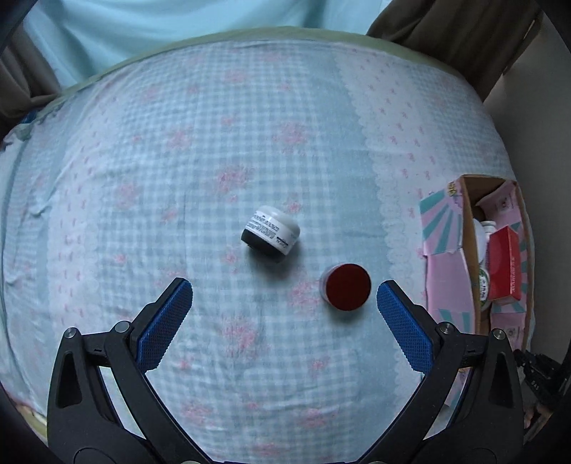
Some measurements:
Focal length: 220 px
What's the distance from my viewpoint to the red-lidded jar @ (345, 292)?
The red-lidded jar @ (345, 292) lies at roughly 20.9 centimetres from the camera.
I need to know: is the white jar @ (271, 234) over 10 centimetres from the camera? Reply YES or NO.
YES
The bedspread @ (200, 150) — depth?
The picture puts the bedspread @ (200, 150) at a depth of 27.3 centimetres.
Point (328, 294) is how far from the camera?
The distance between the lens and point (328, 294) is 20.9 centimetres.
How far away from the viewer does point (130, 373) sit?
Looking through the camera, point (130, 373) is about 4.0 centimetres away.
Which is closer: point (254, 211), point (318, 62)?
Of point (254, 211) and point (318, 62), the lower depth value goes to point (254, 211).
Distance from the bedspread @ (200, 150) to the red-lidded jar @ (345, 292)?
A straight line from the red-lidded jar @ (345, 292) to the bedspread @ (200, 150) would be 25.1 centimetres long.
